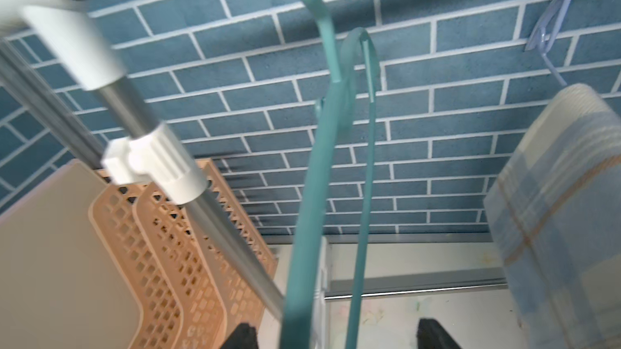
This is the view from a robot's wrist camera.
Tell me whether the plaid blue scarf sits left of the fingers. True or false?
false

How far does the hand have to reach forward to get level with the plaid blue scarf? Round it.
10 cm

